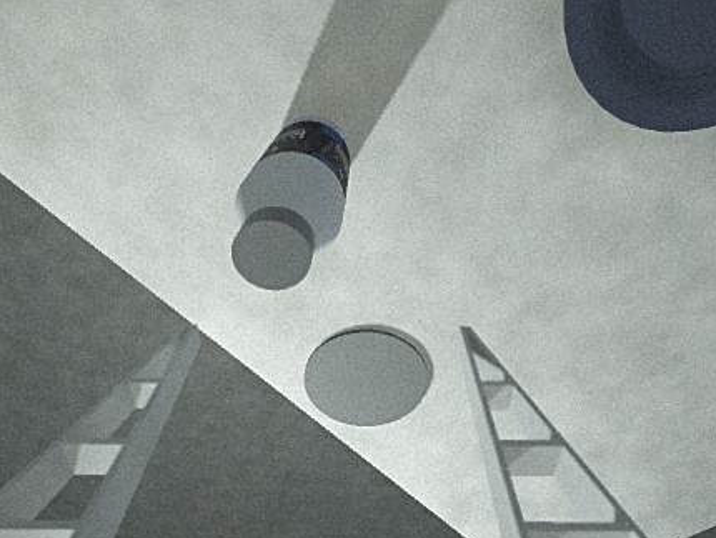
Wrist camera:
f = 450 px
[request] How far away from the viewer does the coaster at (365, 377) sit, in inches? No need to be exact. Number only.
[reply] 15
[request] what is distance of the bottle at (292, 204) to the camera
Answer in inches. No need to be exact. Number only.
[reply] 7
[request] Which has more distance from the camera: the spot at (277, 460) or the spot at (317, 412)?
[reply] spot at (277, 460)
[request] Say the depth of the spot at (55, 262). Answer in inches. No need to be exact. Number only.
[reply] 47
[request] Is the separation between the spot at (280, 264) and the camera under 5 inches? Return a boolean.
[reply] False
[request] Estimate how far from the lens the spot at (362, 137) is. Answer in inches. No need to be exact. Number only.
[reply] 11
